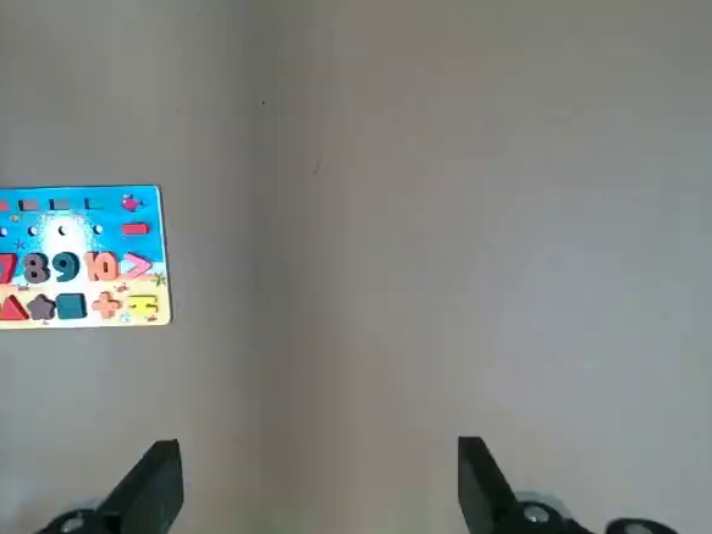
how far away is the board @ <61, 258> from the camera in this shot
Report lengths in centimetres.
about 59.4 centimetres
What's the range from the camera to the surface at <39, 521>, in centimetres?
about 65.5 centimetres
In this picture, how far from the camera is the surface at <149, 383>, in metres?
about 0.625 metres
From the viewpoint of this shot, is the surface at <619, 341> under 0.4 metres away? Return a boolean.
false
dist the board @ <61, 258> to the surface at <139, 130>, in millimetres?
about 193 millimetres
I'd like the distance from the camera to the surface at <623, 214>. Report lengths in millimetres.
about 596 millimetres
